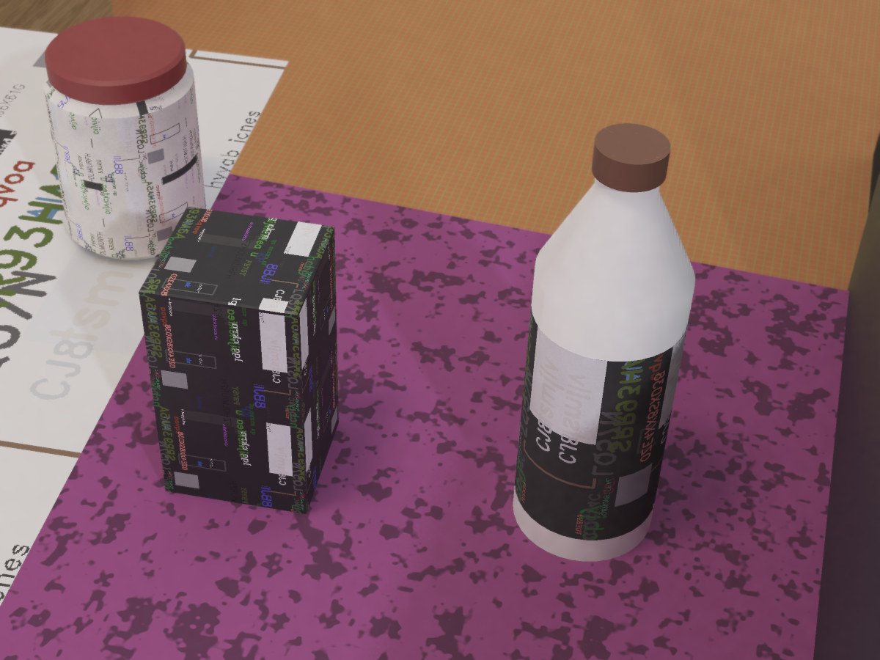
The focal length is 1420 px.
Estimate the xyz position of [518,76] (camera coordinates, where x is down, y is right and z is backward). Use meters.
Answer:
(-0.429, 0.133, -2.405)

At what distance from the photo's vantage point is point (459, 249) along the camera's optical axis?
854mm

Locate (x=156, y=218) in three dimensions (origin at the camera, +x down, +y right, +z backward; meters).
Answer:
(-0.064, -0.163, -0.816)

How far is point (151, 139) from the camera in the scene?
78.3 centimetres

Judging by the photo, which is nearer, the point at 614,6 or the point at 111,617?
the point at 111,617

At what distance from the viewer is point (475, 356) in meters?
0.780

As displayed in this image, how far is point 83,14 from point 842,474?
6.053ft

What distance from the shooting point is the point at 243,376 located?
0.635 meters

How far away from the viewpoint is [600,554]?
0.667 m

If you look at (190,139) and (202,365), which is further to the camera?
(190,139)

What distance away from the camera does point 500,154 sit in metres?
2.220

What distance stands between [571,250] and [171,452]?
0.224 meters

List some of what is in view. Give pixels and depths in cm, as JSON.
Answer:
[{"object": "bottle", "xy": [603, 356], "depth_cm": 58.8}, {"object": "jar", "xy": [123, 133], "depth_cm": 77.4}]

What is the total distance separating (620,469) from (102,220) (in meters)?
0.350

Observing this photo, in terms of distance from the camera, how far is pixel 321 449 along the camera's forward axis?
2.299 ft

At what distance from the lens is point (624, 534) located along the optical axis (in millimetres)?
663

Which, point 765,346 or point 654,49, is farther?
point 654,49

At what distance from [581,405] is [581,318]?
47mm
